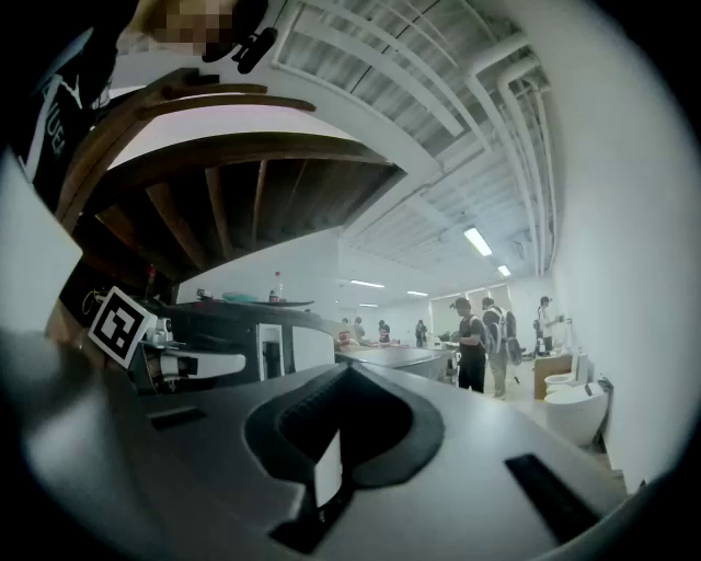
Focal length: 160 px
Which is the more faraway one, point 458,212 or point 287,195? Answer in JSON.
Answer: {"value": "point 458,212"}
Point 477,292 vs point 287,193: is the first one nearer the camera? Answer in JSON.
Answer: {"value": false}
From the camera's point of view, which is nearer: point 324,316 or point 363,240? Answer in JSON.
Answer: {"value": "point 324,316"}
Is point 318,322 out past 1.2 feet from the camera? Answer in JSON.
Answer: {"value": true}
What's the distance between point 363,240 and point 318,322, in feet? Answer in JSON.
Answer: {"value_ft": 8.6}
